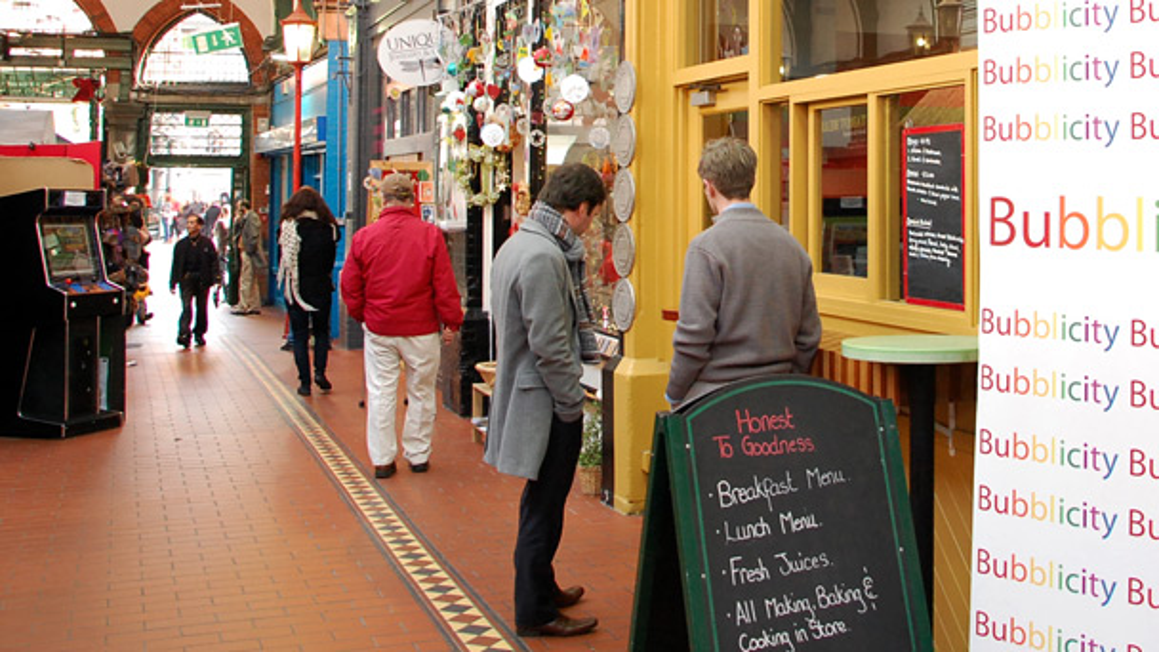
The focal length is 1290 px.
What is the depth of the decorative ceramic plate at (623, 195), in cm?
688.7
